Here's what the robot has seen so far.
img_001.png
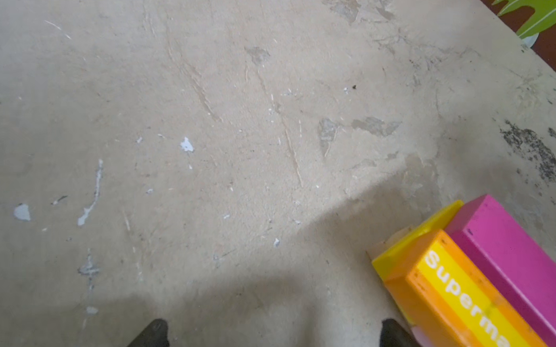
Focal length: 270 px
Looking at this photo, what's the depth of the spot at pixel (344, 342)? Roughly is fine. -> 12 cm
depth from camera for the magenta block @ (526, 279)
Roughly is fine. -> 10 cm
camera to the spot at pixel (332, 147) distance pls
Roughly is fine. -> 17 cm
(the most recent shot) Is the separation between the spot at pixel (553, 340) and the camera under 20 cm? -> yes
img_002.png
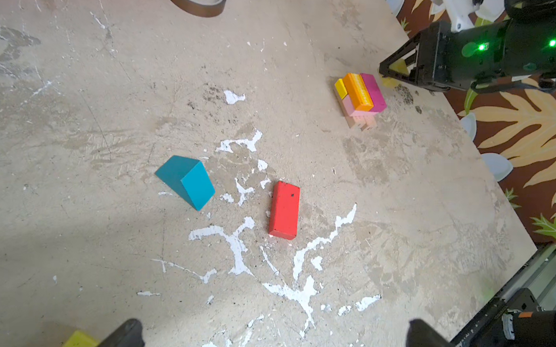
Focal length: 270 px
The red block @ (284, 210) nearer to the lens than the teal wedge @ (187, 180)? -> no
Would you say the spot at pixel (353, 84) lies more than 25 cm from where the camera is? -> yes
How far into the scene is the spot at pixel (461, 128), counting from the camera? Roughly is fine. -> 62 cm
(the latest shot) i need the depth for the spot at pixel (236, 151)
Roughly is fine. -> 33 cm
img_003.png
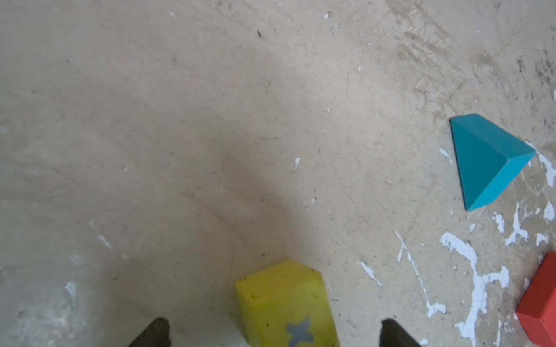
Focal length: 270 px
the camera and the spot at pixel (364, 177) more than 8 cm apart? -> yes
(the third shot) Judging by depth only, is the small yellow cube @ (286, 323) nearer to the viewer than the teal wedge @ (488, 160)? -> yes
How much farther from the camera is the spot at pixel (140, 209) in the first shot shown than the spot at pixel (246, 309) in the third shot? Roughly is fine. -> 2 cm
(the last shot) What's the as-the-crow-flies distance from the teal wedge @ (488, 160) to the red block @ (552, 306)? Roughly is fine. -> 11 cm
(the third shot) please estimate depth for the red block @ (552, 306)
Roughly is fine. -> 18 cm
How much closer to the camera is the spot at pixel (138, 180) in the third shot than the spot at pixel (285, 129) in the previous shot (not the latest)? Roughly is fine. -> 27 cm
